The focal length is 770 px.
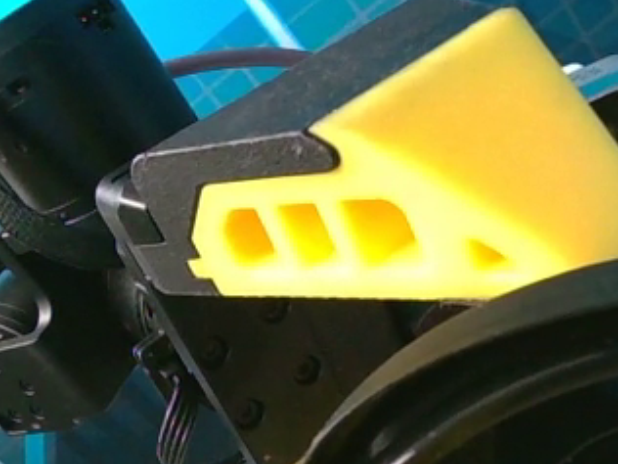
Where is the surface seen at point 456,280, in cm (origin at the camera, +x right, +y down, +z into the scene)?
(1.8, 0.6, 9.3)

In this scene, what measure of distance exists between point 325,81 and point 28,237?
0.148 m

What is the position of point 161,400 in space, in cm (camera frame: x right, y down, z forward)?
(-14.8, 16.9, 76.3)

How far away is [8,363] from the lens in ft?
0.829

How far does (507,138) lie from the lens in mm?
90

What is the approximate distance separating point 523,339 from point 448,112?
3.3 cm

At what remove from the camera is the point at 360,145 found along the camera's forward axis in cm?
9.0

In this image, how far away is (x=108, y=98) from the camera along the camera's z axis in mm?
204

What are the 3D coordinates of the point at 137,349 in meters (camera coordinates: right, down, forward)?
(-0.052, 0.036, 0.230)

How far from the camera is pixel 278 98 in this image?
10.9cm

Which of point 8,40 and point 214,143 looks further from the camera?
point 8,40

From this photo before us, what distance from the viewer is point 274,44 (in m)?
0.678

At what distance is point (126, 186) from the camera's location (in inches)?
5.02

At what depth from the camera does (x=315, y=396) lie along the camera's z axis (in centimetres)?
16.1

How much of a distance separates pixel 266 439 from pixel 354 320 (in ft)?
0.102

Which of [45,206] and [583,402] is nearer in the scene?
[583,402]

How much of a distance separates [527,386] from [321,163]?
0.039m

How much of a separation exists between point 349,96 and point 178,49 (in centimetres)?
60.5

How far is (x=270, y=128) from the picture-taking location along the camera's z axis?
9.9 cm

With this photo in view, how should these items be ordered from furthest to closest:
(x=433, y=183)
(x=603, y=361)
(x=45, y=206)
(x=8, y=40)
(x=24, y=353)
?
(x=24, y=353)
(x=45, y=206)
(x=8, y=40)
(x=433, y=183)
(x=603, y=361)

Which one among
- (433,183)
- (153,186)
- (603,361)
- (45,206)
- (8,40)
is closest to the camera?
(603,361)

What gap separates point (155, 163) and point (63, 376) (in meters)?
0.155

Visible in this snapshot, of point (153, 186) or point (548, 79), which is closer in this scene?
point (548, 79)
